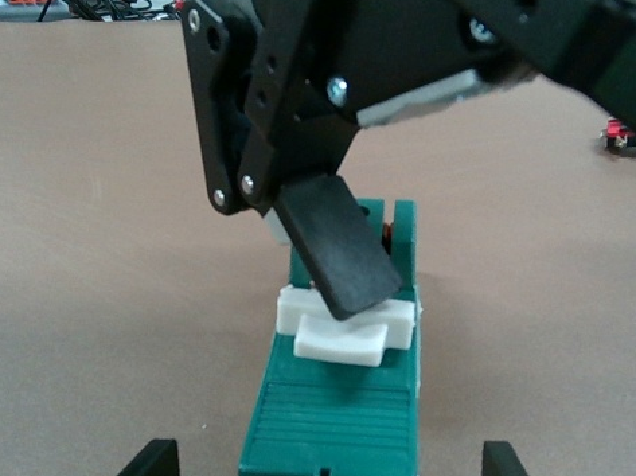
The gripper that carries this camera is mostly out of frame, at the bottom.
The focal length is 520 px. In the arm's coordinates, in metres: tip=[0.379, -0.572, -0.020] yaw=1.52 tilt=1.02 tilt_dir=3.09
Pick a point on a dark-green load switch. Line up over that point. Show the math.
Dark-green load switch: pixel (335, 428)
Spot straight below the gripper: (329, 473)
Error right in the picture ≈ 0.004 m
Error up in the picture ≈ -0.012 m (measured in the arm's xy plane; from this camera angle, the point appears above the landing spot)
Picture right, in the arm's axes = (cos(yaw), sin(yaw)) = (cos(1.52), sin(1.52)) = (0.051, 0.999)
Picture up, in the arm's axes = (-sin(yaw), cos(yaw)) = (-0.999, 0.051)
Move = error right × picture right + error up × picture up = 0.004 × (0.051, 0.999) + (-0.012) × (-0.999, 0.051) = (0.012, 0.003) m
New position = tip + move = (0.379, -0.572) + (0.012, 0.003) = (0.391, -0.569) m
Length of the move = √(0.012² + 0.003²) = 0.012 m
Already lined up (within 0.02 m)? 0.012 < 0.02, so yes
